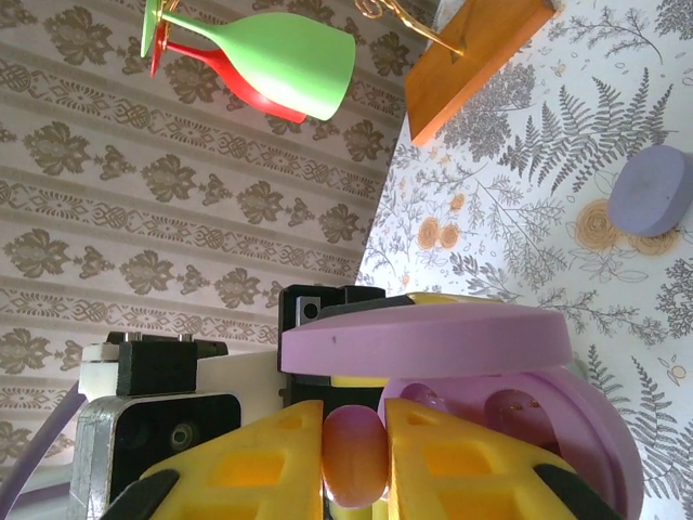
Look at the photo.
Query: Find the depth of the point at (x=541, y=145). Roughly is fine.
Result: 39 cm
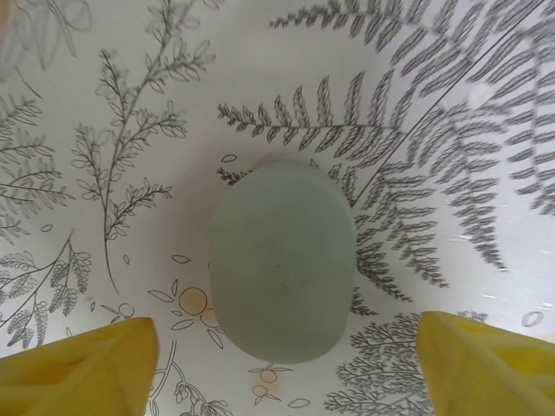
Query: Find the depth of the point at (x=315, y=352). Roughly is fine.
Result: 10 cm
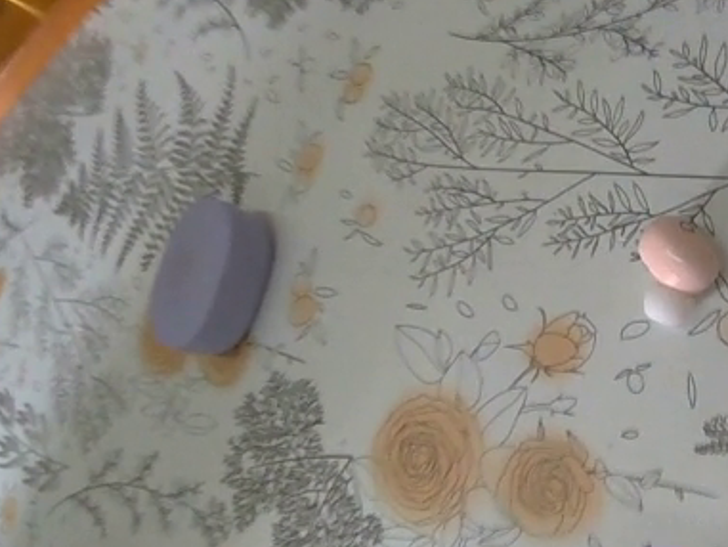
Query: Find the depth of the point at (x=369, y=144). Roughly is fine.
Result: 28 cm
